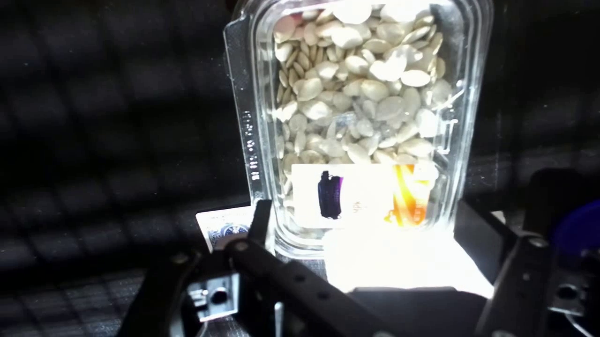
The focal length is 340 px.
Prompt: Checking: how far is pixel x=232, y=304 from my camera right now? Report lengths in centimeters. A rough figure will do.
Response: 12 centimeters.

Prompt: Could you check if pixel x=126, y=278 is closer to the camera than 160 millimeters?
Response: No.

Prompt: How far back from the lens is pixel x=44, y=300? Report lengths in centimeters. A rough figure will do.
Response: 39 centimeters.

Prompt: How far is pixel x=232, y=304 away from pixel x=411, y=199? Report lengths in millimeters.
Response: 163 millimeters.

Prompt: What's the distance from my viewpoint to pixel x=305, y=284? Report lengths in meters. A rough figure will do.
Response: 0.09 meters.

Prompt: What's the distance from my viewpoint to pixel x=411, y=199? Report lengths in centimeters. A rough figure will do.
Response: 24 centimeters.

